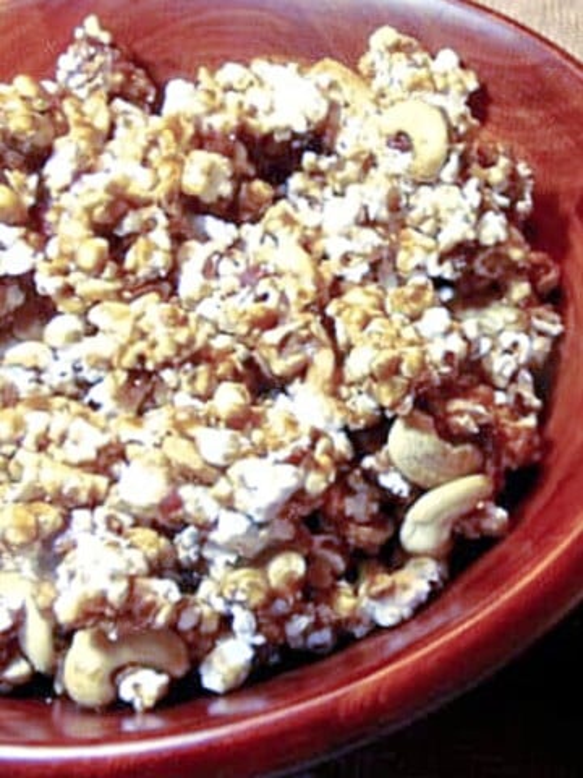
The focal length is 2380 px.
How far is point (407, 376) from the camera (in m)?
0.544
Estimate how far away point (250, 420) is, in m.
0.546
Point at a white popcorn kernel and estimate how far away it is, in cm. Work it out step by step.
Pixel: (263, 487)
Edges: (234, 488), (302, 482)
Size in pixels = √((302 - 234)² + (488 - 482)²) = 68 px
Real size ≈ 1.5 cm
Distance from the camera = focal length × real size / size in pixels = 2380 × 1.5 / 68 = 52.5 cm
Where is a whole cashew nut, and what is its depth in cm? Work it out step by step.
Pixel: (114, 658)
Edges: (63, 676), (183, 644)
Size in pixels = √((183 - 63)² + (676 - 644)²) = 124 px
Real size ≈ 2.8 cm
Distance from the camera = focal length × real size / size in pixels = 2380 × 2.8 / 124 = 53.7 cm
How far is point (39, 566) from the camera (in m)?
0.544
